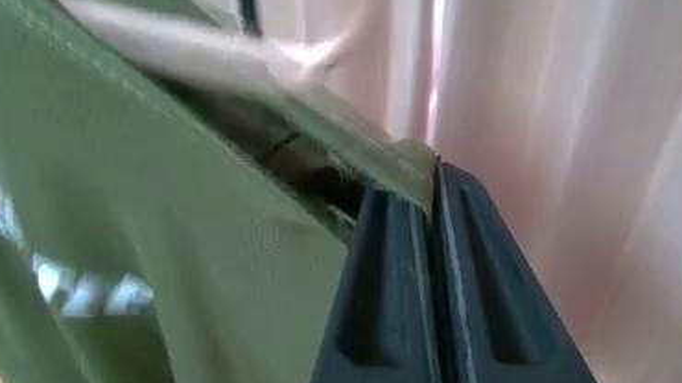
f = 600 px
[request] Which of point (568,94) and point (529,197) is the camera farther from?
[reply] Point (529,197) is deeper.
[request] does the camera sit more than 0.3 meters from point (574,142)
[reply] Yep
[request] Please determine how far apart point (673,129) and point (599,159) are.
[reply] Best guess: 0.093 meters.
